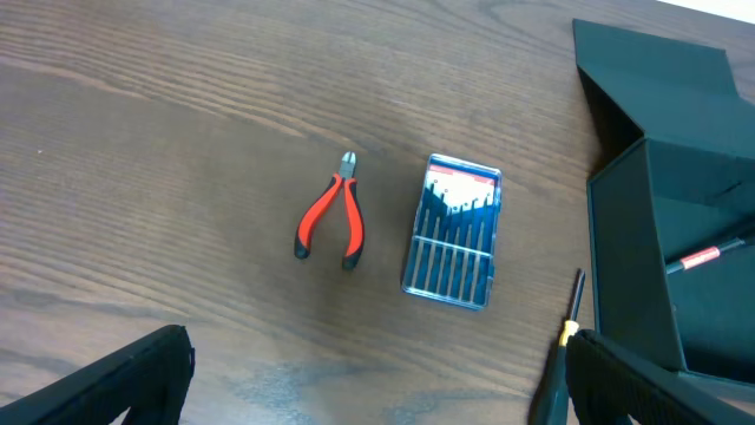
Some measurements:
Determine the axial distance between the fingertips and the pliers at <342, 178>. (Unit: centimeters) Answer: ~25.2 cm
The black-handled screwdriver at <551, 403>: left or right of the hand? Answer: right
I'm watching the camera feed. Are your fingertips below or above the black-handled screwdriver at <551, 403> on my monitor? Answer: above
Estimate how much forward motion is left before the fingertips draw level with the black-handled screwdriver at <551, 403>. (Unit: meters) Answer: ~0.124 m
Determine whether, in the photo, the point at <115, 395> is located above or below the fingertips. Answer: below
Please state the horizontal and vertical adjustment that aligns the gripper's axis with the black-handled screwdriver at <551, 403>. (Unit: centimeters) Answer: 13.0 cm to the right / 18.3 cm down
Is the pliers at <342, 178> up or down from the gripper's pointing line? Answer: down
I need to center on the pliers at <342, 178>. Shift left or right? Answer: left
